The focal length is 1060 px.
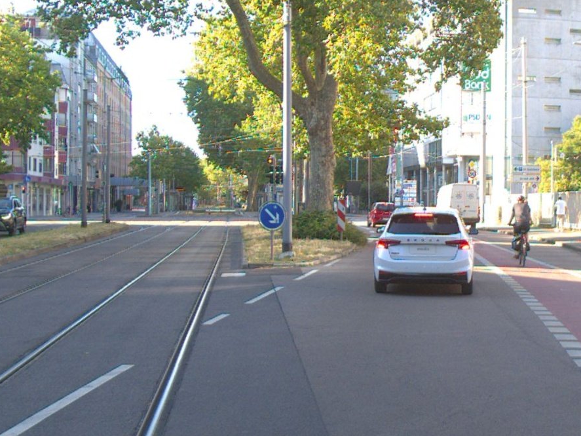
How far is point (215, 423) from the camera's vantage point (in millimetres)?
7509

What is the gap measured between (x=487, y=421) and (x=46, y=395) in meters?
3.57

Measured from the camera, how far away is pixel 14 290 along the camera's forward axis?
61.1 feet

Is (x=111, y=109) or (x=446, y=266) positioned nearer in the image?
(x=446, y=266)

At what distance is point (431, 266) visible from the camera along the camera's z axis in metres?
17.3

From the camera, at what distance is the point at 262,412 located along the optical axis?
25.9ft

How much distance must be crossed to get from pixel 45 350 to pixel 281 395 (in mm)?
3700

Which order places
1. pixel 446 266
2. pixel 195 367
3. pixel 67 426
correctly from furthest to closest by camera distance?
1. pixel 446 266
2. pixel 195 367
3. pixel 67 426

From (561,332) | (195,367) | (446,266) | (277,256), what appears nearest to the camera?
(195,367)

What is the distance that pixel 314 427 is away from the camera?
7.36 metres

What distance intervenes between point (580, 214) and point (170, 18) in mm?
25030

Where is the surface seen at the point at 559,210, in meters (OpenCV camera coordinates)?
(13.96, -0.38, 54.09)

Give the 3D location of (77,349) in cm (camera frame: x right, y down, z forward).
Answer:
(-223, 132, 1138)

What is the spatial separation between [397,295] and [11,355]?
8.17 metres

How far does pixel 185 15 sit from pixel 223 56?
657 inches

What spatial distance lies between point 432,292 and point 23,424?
11611 millimetres

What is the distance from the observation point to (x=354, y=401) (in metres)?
8.23

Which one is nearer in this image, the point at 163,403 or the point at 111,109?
the point at 163,403

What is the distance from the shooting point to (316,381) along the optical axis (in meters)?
9.15

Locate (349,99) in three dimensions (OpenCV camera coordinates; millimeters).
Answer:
(2593, -4927, 46086)

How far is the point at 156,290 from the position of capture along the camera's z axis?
18898 millimetres

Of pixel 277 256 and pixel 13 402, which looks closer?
pixel 13 402

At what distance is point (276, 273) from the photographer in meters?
22.8
